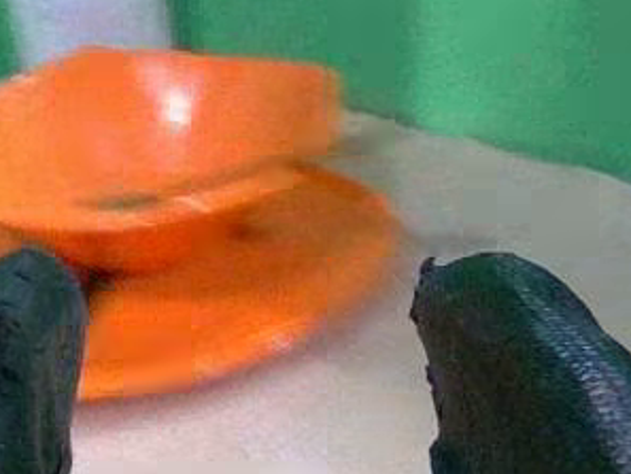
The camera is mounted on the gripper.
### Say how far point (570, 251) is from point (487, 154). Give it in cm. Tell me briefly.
About 9.5 cm apart.

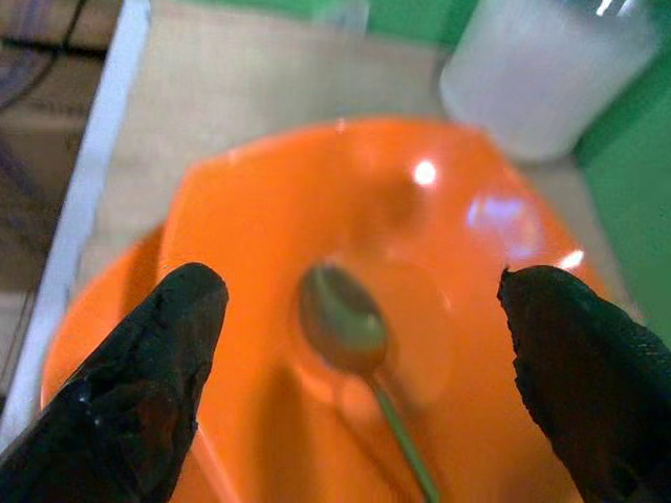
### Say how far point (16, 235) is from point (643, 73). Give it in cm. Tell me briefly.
About 76.3 cm apart.

